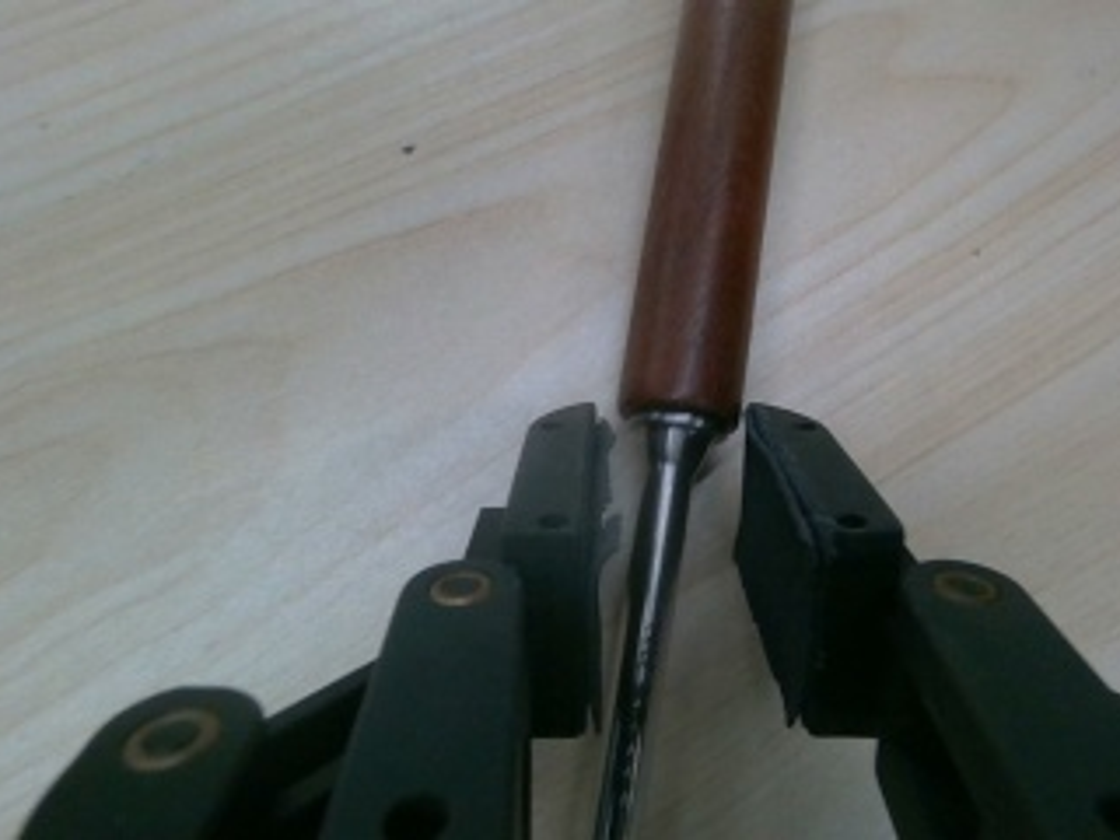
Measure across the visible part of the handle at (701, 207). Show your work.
Actual size ≈ 1.5 cm
Edge pixels: (652, 201), (763, 216)
Apparent size = √((763 − 652)² + (216 − 201)²) = 112 px
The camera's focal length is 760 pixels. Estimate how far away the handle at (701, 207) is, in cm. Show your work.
Distance = focal length × actual size / apparent size = 760 × 1.5 / 112 = 10.2 cm
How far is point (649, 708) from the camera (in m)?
0.090
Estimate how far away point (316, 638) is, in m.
0.108
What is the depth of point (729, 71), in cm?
10.1
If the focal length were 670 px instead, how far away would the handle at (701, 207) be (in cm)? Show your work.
Distance = focal length × actual size / apparent size = 670 × 1.5 / 112 = 9.0 cm
